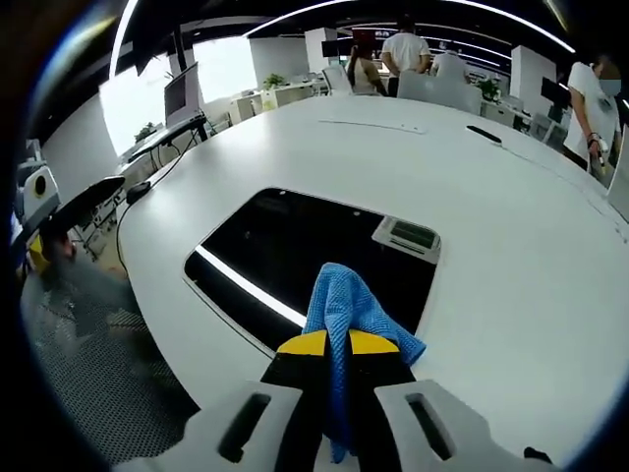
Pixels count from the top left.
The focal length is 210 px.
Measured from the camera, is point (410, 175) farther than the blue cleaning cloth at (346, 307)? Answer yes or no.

yes

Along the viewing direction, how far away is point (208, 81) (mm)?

Somewhere near 3156 mm.

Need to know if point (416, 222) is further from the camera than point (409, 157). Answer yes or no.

no

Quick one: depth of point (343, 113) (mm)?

Maybe 579 mm.

